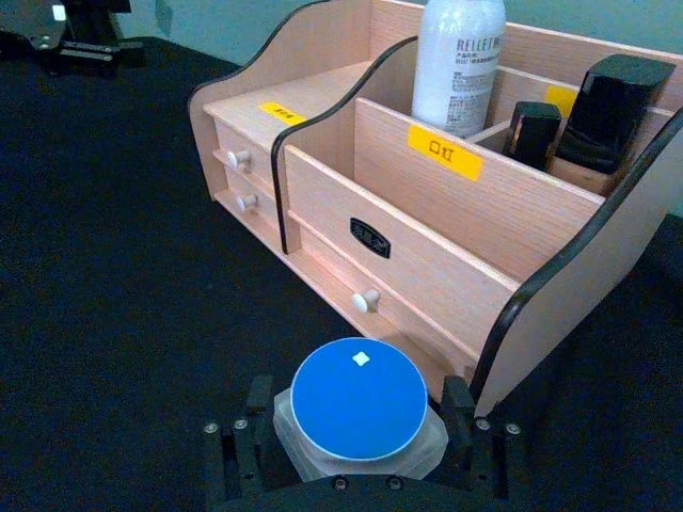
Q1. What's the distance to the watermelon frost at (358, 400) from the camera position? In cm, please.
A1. The camera is 16.0cm from the watermelon frost at (358, 400).

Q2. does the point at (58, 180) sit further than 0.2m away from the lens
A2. yes

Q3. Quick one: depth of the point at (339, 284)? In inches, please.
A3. Roughly 11.0in.

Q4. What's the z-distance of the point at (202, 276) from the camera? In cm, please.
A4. The point at (202, 276) sits about 29.8cm away.

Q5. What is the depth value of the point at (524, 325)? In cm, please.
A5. About 16.6cm.

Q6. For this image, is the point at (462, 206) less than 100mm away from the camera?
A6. no

